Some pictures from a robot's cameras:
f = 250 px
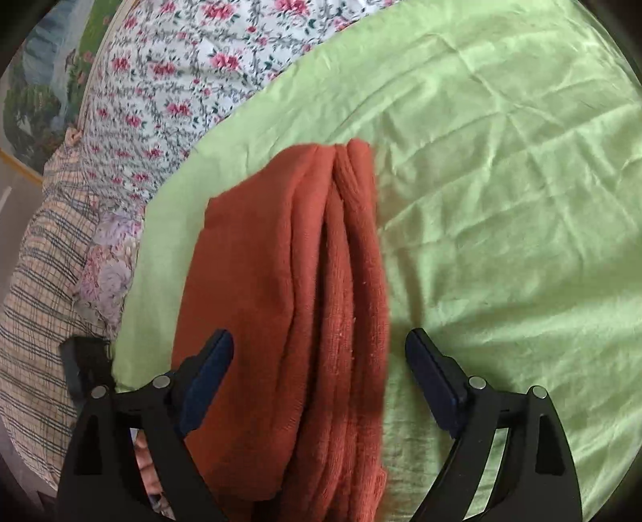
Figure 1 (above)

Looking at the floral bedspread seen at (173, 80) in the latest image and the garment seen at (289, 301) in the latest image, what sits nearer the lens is the garment.
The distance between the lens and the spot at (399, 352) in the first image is 10.6 cm.
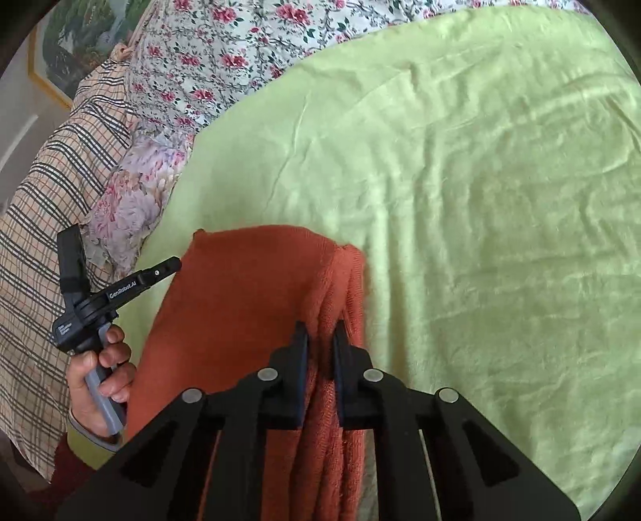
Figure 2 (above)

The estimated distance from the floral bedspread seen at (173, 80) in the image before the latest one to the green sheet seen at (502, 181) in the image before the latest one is 48.4 cm.
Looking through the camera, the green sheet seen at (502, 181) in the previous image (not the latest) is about 9.3 cm away.
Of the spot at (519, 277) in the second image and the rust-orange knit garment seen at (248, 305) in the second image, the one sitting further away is the rust-orange knit garment seen at (248, 305) in the second image.
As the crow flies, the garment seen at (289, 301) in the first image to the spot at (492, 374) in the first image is 9.8 cm.
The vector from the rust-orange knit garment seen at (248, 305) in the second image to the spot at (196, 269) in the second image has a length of 9.0 cm.
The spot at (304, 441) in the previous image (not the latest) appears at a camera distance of 9.2 cm.
